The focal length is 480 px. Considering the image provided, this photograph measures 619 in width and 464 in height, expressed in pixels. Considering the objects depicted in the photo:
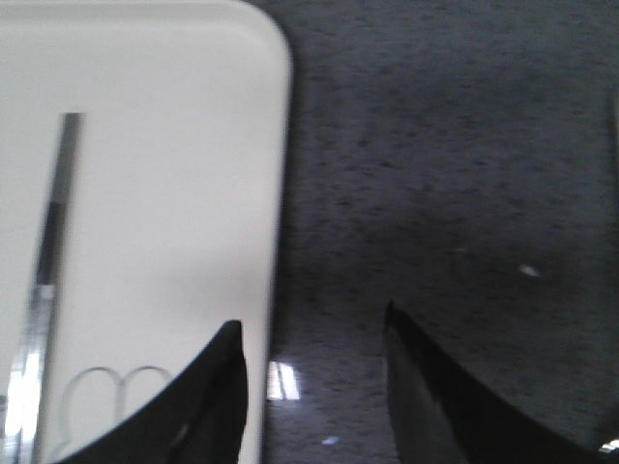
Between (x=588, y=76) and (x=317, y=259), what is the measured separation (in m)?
0.14

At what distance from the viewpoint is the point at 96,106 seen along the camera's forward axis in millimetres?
215

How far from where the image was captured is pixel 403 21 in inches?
8.53

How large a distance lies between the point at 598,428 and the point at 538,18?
17.9cm

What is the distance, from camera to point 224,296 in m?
0.21

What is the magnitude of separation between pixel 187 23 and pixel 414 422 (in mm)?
190

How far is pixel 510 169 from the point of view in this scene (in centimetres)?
21.0

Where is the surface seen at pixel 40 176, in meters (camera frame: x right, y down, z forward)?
(-0.118, -0.020, 0.214)

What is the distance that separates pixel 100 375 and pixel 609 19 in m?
0.27

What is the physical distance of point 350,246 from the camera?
20.9cm

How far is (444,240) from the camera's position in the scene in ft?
0.69

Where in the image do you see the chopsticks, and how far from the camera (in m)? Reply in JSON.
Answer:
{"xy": [51, 222], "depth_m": 0.210}

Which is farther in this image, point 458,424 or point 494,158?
point 494,158

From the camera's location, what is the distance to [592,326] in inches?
8.05

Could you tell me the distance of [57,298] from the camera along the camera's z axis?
21.0 centimetres

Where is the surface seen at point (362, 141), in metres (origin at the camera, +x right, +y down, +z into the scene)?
(0.025, -0.035, 0.213)

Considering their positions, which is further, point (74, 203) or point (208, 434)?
point (74, 203)

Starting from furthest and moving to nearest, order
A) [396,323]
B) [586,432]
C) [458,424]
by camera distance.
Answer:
[586,432], [396,323], [458,424]
